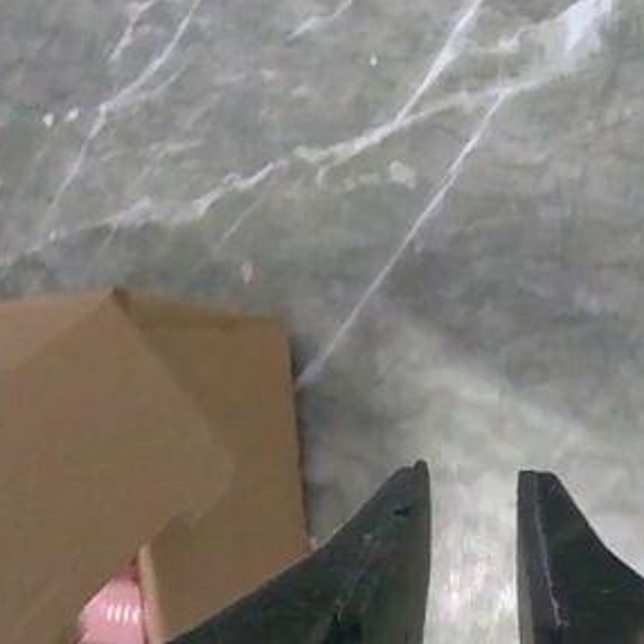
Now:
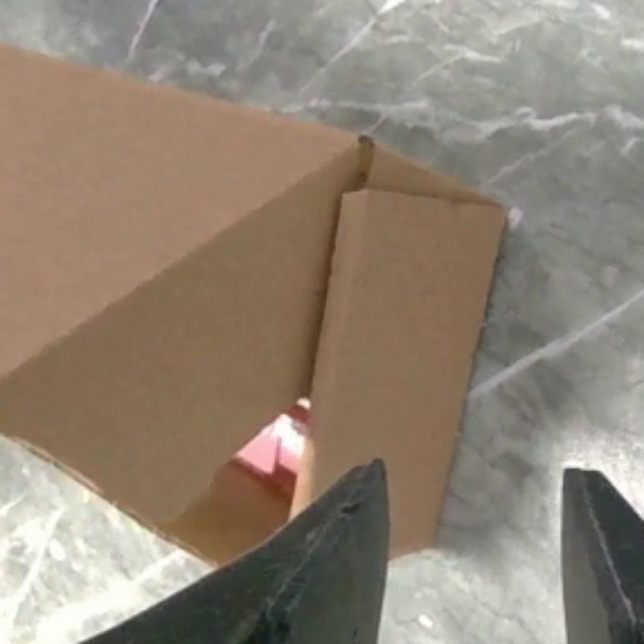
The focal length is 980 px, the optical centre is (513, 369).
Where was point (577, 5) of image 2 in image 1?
[247, 75]
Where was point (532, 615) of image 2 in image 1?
hidden
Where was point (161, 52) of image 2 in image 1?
out of view
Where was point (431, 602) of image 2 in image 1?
out of view
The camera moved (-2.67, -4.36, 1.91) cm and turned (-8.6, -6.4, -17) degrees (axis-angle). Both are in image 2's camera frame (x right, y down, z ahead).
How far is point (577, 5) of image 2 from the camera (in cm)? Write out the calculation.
In image 1: (247, 75)
Lens distortion: small
With the camera's turn undone = (247, 75) rotated by (8.6, 6.4, 17) degrees = (470, -138)
Shift in y = -138 - 5 = -143 px
Pixels from centre = -138 - 369 = -507 px
Depth = (focal length × move down - pixels from centre × move ahead) / shift = (980 × (-4.36) - (-507) × 1.91) / (-143) = (-4272.8 - (-968.37)) / (-143) = -3304.43 / (-143) = 23.1 cm
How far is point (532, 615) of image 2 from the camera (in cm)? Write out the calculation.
In image 1: hidden, so can't triangulate
Depth ≈ 24.1 cm
